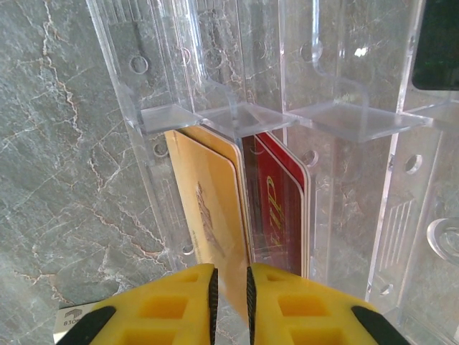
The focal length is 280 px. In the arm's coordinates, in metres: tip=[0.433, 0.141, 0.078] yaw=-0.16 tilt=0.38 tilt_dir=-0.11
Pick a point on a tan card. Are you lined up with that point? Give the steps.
Tan card: pixel (209, 208)
Where the gripper would land: (215, 242)
Error right in the image ≈ 0.000 m
Error up in the image ≈ 0.011 m
Image right, in the arm's axes = (cos(yaw), sin(yaw)) = (cos(-0.16), sin(-0.16)) = (0.987, -0.159)
Image up, in the arm's axes = (-sin(yaw), cos(yaw)) = (0.159, 0.987)
Move = error right · image right + error up · image up = 0.000 · (0.987, -0.159) + 0.011 · (0.159, 0.987) = (0.002, 0.011) m
Target = tip + move = (0.433, 0.141) + (0.002, 0.011) = (0.435, 0.152) m
Length of the move = √(0.002² + 0.011²) = 0.011 m
Lined up (within 0.02 m)? 0.011 < 0.02, so yes
